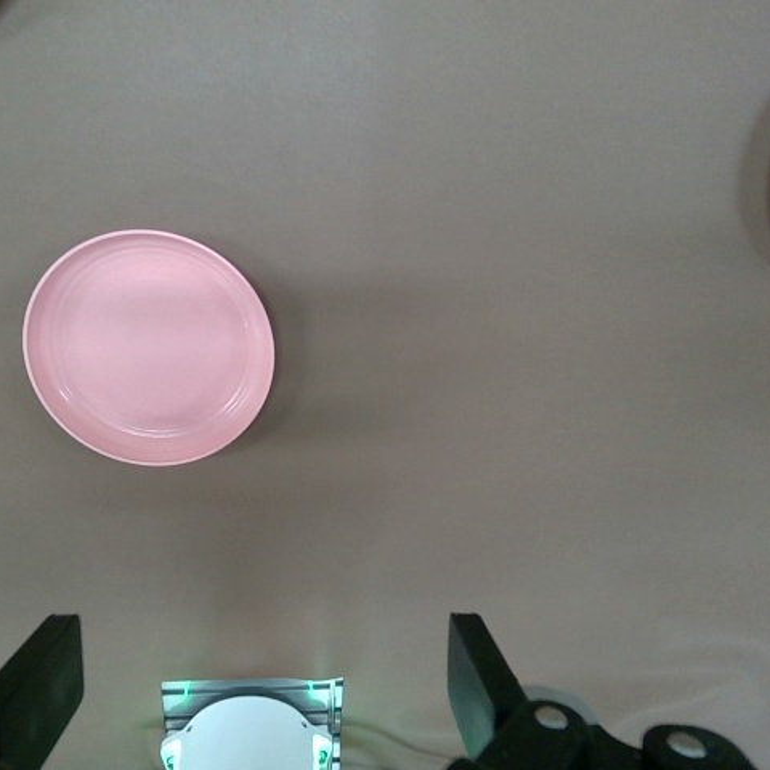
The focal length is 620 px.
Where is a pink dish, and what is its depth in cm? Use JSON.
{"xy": [149, 336], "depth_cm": 51.0}
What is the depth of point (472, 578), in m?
0.625
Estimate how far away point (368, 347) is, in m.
0.528
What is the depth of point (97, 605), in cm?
60.8
